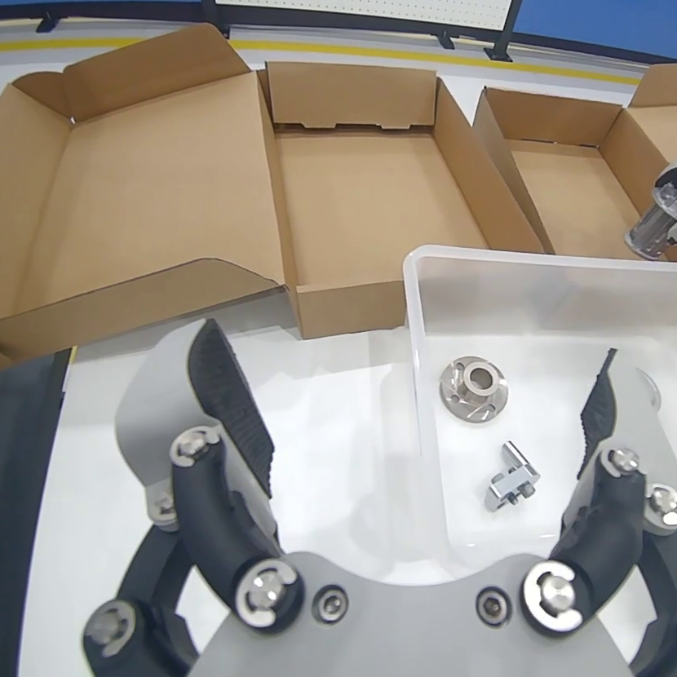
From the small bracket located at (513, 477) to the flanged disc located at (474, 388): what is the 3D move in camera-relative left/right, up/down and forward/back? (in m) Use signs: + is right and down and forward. -0.022, -0.060, 0.029
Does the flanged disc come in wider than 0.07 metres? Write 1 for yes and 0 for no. 0
